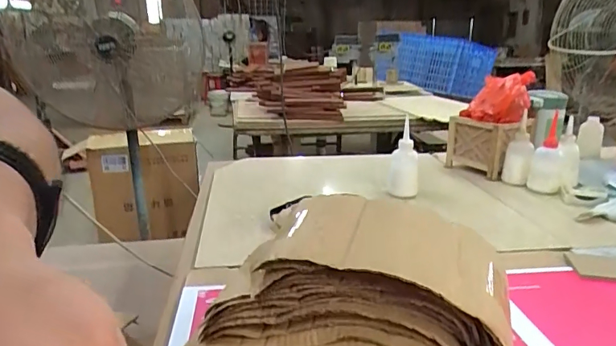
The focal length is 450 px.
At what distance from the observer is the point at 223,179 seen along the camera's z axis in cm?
113.7

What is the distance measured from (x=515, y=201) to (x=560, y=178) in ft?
0.33

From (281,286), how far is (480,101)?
0.79 meters

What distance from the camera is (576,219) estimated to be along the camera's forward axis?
2.637 ft

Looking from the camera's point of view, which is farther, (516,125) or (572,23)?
(572,23)

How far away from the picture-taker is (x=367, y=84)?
2.67 m

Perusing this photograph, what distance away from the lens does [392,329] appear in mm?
391

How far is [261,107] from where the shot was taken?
193.1cm

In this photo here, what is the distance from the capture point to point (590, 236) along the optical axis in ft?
2.61

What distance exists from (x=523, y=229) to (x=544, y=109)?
40.6cm

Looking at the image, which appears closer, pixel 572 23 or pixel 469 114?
pixel 469 114

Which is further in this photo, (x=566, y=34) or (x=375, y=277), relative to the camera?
(x=566, y=34)

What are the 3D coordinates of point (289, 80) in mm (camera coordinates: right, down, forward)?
(-75, -369, 1775)

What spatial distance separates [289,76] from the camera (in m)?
1.76

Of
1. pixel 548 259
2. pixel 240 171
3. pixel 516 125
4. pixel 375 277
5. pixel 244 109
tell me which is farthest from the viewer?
pixel 244 109

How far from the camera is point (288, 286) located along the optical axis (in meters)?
0.41

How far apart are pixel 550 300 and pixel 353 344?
0.33 metres

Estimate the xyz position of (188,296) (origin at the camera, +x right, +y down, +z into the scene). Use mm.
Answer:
(-154, 159, 575)

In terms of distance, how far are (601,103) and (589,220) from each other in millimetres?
991

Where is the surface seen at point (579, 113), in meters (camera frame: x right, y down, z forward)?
(0.953, -0.208, 1.568)

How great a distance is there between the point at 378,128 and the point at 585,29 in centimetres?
77.6

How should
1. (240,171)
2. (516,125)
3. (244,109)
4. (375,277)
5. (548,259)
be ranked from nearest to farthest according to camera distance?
(375,277)
(548,259)
(516,125)
(240,171)
(244,109)

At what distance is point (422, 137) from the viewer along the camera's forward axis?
1.92m
